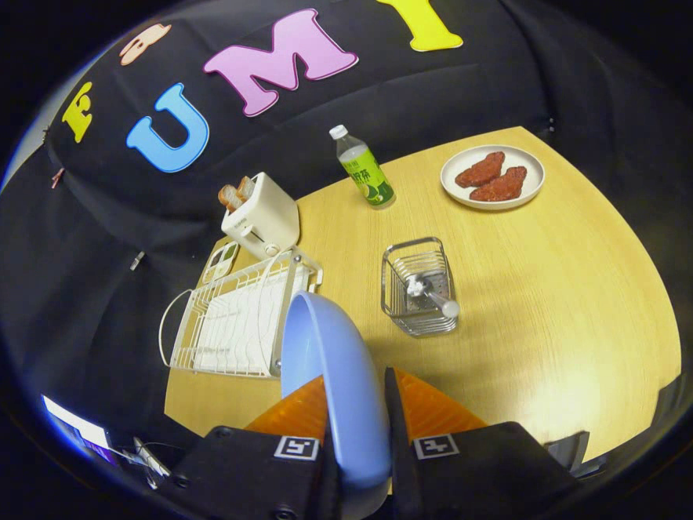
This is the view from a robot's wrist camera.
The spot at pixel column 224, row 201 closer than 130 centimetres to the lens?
Yes
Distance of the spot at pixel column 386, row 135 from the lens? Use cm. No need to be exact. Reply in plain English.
The spot at pixel column 386, row 135 sits 64 centimetres from the camera.
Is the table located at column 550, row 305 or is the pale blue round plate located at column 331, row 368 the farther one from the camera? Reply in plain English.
Comparing the pale blue round plate located at column 331, row 368 and the table located at column 550, row 305, the more distant object is the table.
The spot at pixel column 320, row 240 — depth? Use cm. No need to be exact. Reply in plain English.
The spot at pixel column 320, row 240 sits 58 centimetres from the camera.
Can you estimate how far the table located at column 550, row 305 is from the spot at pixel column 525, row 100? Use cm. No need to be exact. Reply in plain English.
In the real scene, the spot at pixel column 525, row 100 and the table located at column 550, row 305 are separated by 76 centimetres, point to point.
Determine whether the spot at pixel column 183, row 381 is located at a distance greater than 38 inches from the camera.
No
